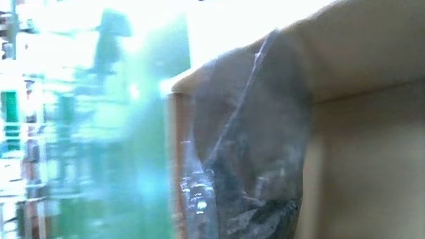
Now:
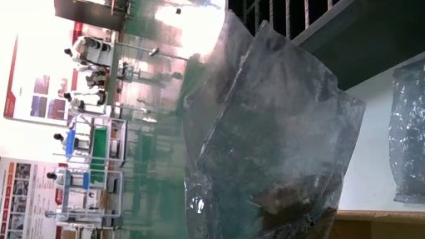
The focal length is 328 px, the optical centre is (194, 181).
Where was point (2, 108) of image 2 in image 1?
out of view
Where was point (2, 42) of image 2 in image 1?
out of view
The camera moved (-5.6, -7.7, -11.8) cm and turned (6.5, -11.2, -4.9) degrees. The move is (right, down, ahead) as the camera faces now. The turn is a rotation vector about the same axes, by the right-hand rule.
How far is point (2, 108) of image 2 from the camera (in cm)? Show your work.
In image 1: out of view, so can't triangulate
Depth ≈ 596.4 cm
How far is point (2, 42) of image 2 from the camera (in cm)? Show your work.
In image 1: out of view, so can't triangulate
Depth ≈ 603.5 cm
